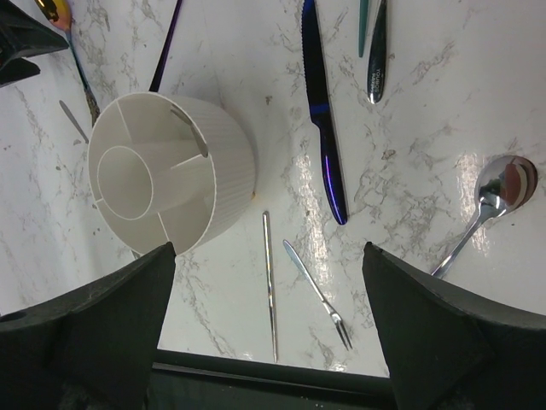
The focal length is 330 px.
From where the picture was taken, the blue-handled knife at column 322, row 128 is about 31.2 centimetres away.
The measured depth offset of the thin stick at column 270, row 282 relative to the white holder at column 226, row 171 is 10.0 centimetres.
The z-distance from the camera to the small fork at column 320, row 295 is 35.5 centimetres.
